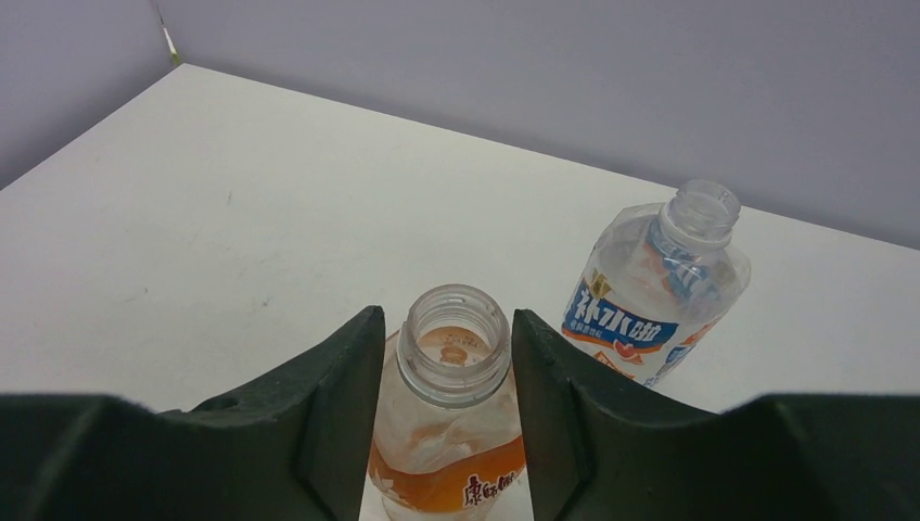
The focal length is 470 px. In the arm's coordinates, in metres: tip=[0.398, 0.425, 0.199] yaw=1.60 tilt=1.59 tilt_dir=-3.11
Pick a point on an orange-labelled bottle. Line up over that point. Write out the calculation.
Orange-labelled bottle: at (450, 434)
Going straight down, the gripper lands at: (447, 317)
Offset right in the image ≈ 0.003 m
Offset up in the image ≈ -0.031 m
Image right, in the arm's axes = (cos(yaw), sin(yaw)) = (cos(1.60), sin(1.60)) = (-0.029, 1.000)
Image up, in the arm's axes = (-sin(yaw), cos(yaw)) = (-1.000, -0.029)
Move = offset right × image right + offset up × image up = 0.003 × (-0.029, 1.000) + (-0.031) × (-1.000, -0.029) = (0.031, 0.004) m
Target = tip + move = (0.398, 0.425) + (0.031, 0.004) = (0.429, 0.429) m
Distance to move = √(0.031² + 0.004²) = 0.031 m
Lined up before the move (within 0.02 m)? 0.031 ≥ 0.02, so no
